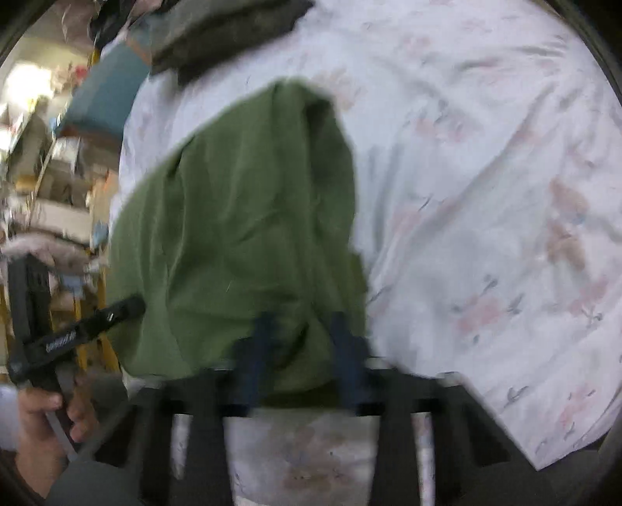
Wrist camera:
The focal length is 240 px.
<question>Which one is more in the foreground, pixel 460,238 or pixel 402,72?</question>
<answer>Pixel 460,238</answer>
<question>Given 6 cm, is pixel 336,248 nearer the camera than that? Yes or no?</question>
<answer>No</answer>
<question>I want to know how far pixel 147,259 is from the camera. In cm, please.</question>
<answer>18.3 cm</answer>
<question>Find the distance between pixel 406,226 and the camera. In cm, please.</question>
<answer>15.2 cm</answer>
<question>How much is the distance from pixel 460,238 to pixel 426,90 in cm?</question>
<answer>13.3 cm</answer>
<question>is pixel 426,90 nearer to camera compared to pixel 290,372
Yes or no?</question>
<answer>No</answer>
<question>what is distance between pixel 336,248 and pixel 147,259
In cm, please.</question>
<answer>16.4 cm</answer>
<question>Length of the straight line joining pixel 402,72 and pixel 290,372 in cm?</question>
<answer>26.1 cm</answer>
